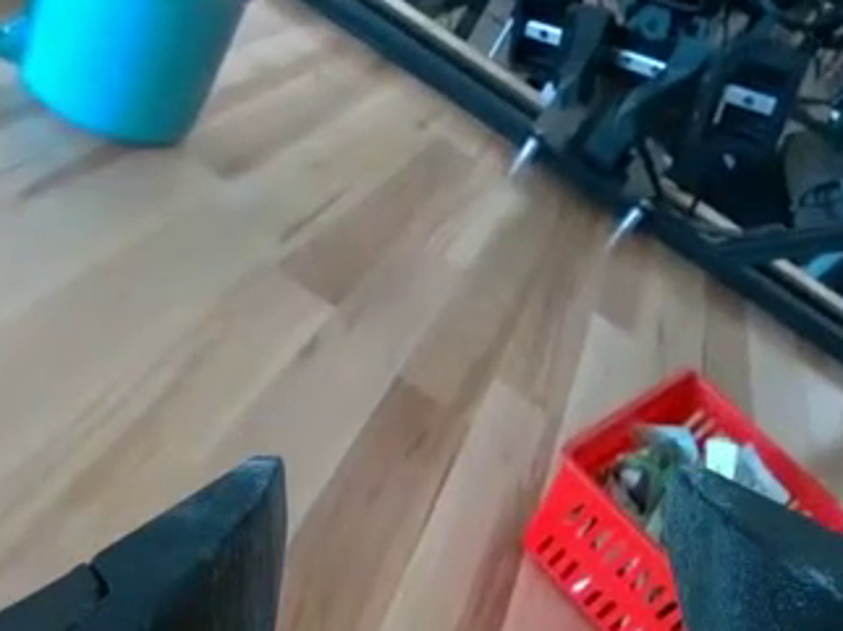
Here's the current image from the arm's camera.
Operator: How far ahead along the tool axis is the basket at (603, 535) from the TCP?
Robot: Approximately 197 mm.
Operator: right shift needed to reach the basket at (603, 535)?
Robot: Yes.
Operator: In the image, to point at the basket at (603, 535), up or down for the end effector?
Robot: Down, as the camera sees it.
